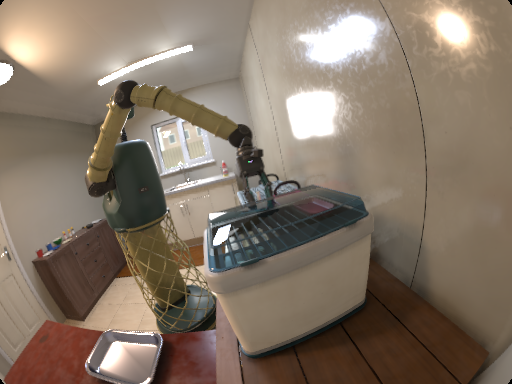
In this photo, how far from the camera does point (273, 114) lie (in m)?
1.576

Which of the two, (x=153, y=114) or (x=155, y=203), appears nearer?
(x=155, y=203)

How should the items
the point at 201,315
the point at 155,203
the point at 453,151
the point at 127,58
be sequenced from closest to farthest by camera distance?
the point at 453,151
the point at 155,203
the point at 201,315
the point at 127,58

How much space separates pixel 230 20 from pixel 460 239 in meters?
2.126

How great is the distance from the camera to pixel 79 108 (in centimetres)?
171.5

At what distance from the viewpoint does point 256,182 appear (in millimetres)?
3247

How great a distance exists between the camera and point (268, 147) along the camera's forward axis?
6.924 ft

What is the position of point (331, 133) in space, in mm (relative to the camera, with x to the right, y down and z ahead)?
(339, -262, 784)

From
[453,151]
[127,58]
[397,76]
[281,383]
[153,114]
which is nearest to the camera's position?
[453,151]

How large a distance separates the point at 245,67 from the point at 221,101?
0.894m

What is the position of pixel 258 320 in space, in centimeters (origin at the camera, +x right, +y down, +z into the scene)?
(0.5, 27.0, 33.8)

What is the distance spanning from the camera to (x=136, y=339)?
0.491 metres

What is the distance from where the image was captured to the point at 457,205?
10.36 inches

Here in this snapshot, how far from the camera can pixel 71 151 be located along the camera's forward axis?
6.310 feet

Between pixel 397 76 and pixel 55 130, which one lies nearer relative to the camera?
pixel 397 76

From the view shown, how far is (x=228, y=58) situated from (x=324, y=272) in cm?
264.1

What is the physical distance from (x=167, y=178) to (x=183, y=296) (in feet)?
7.306

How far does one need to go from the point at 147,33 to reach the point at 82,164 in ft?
7.817

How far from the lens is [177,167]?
3.077 metres

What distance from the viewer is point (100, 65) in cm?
117.2

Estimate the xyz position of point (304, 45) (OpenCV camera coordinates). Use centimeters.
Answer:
(23.5, -71.1, 71.6)

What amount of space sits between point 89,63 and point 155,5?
0.919m

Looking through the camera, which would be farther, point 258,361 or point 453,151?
point 258,361
